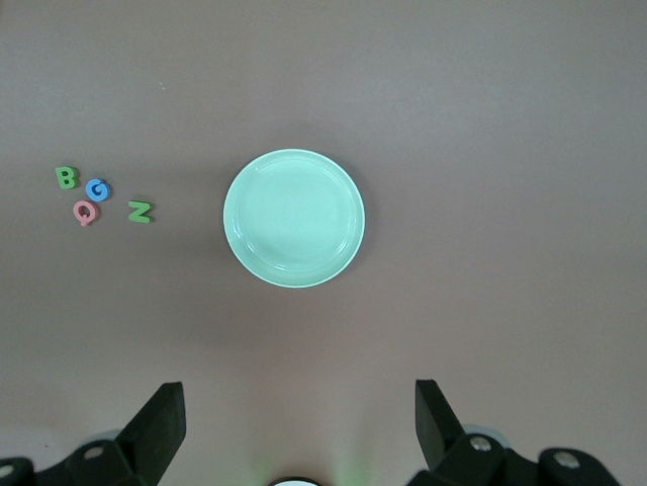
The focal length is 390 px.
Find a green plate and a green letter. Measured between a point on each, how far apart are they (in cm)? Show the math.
Green plate: at (293, 203), depth ≈ 56.4 cm
Green letter: at (68, 174), depth ≈ 56.3 cm
Offset across the image ≈ 33.0 cm
Depth offset = 56.4 − 56.3 = 0.1 cm
Straight-line distance = √(offset across the image² + depth offset²) = √(33.0² + 0.1²) = 33.0 cm
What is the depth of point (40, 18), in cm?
51.2
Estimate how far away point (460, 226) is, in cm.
56.9
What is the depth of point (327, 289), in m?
0.602
